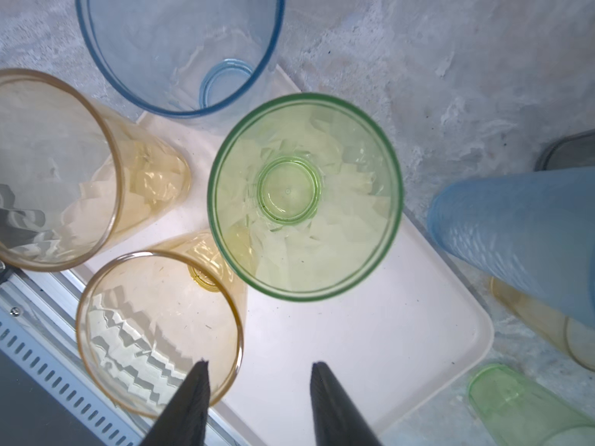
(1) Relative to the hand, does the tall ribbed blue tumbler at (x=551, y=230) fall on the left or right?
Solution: right
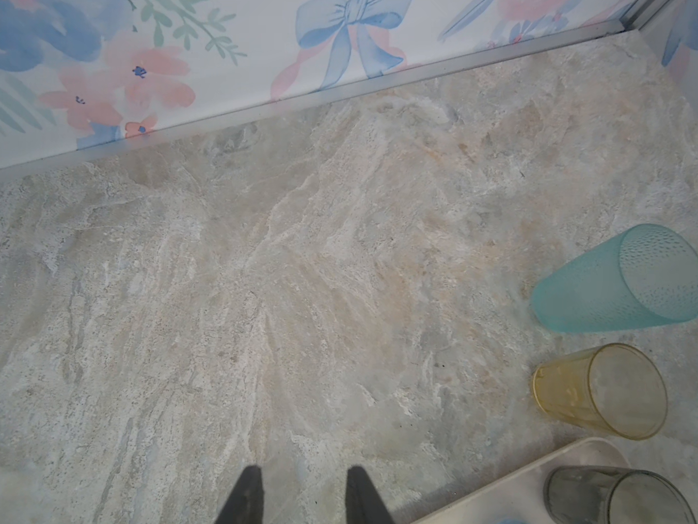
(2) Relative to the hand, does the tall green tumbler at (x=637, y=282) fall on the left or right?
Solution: right
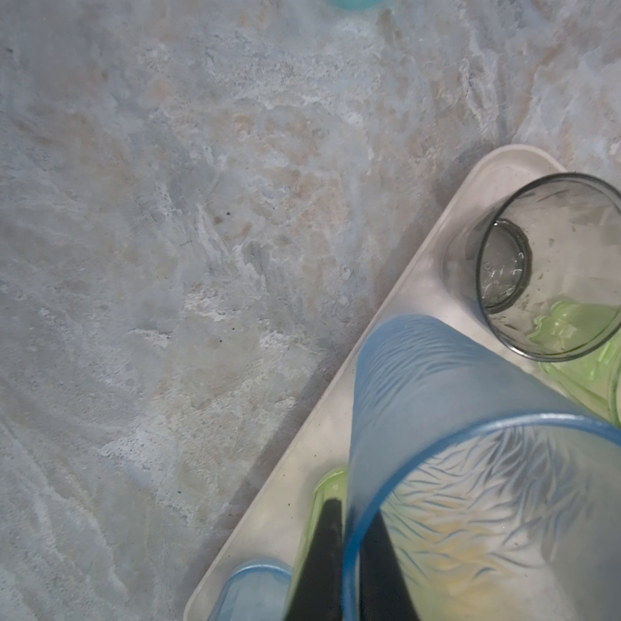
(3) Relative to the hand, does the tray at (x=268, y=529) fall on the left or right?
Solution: left
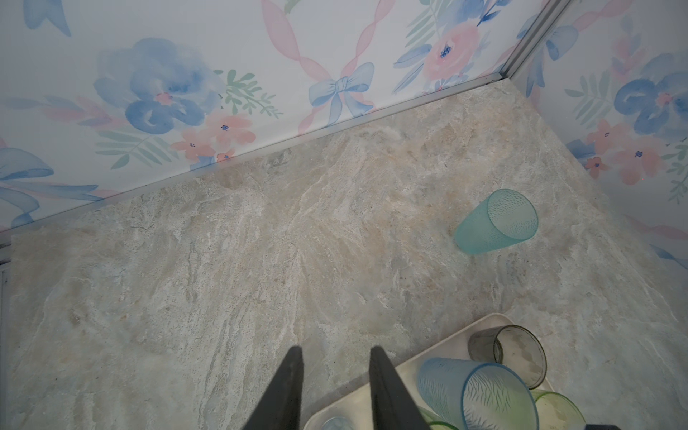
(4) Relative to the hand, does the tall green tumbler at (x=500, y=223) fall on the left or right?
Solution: right
